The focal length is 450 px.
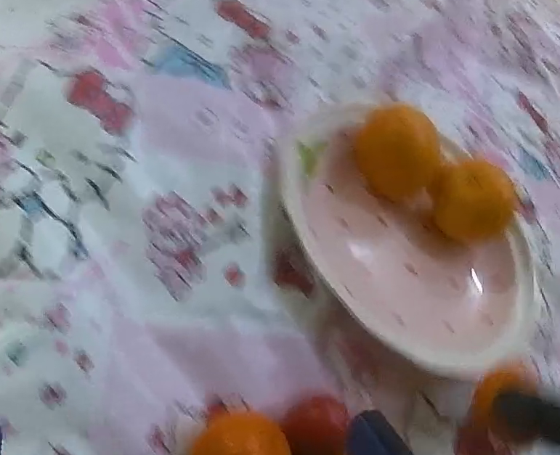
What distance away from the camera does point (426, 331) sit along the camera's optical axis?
0.250 m

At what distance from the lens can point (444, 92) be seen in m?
0.391

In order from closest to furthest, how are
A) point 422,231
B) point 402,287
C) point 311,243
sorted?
point 311,243 → point 402,287 → point 422,231

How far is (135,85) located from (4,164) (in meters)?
0.091

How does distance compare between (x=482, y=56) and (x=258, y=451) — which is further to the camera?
(x=482, y=56)

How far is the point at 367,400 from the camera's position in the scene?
8.64 inches

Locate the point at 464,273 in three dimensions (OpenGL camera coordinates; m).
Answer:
(0.128, -0.027, -0.289)

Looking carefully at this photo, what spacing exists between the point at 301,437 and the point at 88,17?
28.0cm

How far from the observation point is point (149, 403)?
0.563 ft

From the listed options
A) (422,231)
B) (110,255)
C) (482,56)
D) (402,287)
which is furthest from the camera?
(482,56)

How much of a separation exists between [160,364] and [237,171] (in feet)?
0.373

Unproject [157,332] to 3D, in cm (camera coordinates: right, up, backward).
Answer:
(-5.4, -4.7, -19.1)

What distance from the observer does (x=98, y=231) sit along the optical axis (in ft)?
0.656

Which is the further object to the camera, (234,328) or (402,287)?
(402,287)

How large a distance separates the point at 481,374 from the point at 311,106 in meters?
0.205

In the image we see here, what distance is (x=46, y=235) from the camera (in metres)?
0.181

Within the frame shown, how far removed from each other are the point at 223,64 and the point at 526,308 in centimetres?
25.8

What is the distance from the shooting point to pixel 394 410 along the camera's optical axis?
22.1 centimetres

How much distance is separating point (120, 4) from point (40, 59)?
8.4 centimetres

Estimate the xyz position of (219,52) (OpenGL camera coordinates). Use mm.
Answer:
(-37, 124, -297)

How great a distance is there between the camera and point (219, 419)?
0.166m

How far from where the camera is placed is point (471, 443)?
22.5cm
